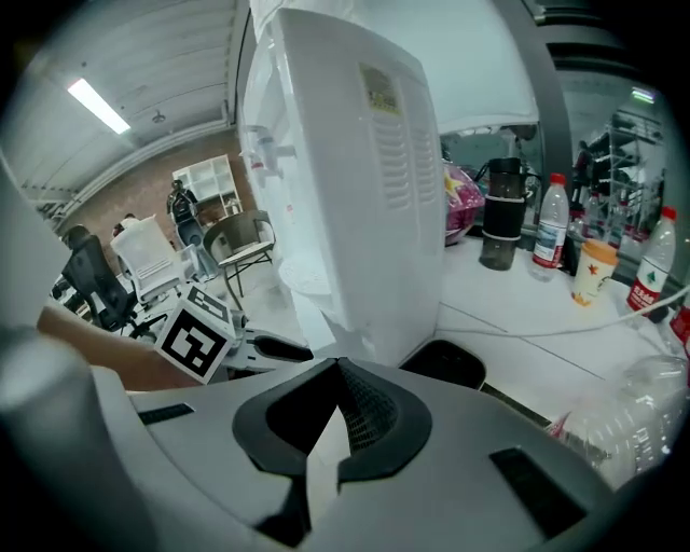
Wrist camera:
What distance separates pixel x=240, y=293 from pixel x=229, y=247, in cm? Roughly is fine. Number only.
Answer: 44
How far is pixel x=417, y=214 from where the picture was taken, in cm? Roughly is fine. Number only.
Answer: 24
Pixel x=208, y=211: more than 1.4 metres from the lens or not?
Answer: yep
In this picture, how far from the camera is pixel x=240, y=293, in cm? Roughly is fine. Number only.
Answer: 136
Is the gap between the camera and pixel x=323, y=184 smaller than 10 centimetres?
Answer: nope
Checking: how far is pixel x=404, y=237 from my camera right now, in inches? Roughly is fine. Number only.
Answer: 9
